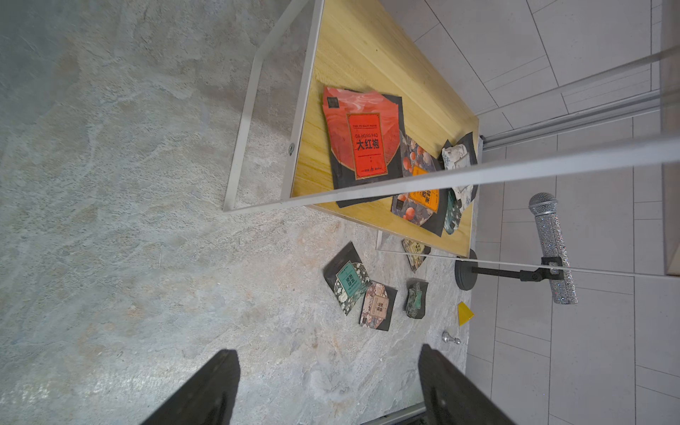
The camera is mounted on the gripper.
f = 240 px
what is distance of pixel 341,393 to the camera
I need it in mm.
399
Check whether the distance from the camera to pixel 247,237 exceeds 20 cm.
Yep
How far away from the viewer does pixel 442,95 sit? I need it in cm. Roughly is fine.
29
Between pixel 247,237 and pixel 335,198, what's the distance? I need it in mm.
206
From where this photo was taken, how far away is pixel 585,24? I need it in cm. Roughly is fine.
43
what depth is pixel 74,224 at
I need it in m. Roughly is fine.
0.21
